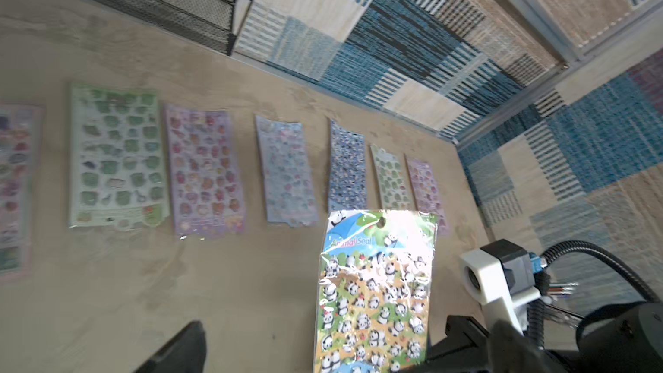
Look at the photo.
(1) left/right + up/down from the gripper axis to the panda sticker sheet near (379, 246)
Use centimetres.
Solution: 2.2cm to the right, then 6.2cm down
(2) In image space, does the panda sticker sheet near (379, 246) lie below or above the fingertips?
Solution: above
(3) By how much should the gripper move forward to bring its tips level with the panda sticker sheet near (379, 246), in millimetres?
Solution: roughly 110mm
